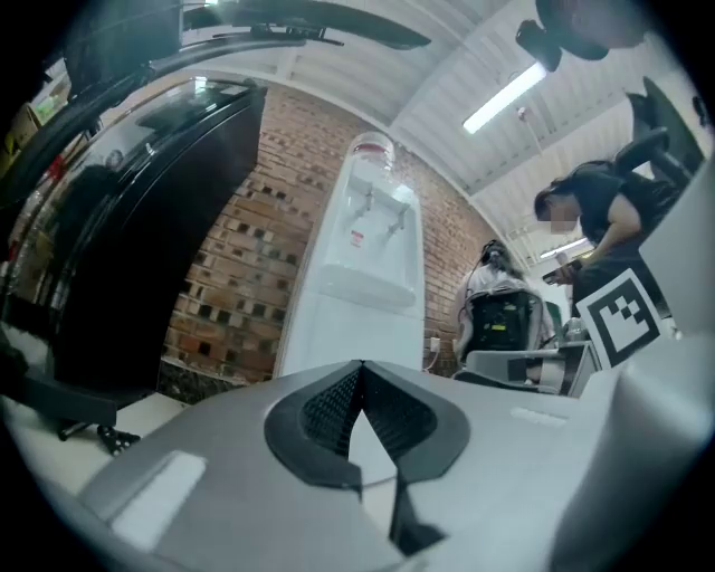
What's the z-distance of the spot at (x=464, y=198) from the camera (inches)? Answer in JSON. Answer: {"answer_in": 81.0}
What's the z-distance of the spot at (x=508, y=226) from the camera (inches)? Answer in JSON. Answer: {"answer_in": 102.0}
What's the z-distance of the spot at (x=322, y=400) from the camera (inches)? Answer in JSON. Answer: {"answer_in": 2.7}
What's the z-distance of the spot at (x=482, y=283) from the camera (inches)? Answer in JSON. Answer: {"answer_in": 27.7}
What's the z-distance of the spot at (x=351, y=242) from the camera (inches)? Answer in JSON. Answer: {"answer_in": 15.0}
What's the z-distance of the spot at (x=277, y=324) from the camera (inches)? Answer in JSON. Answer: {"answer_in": 22.5}
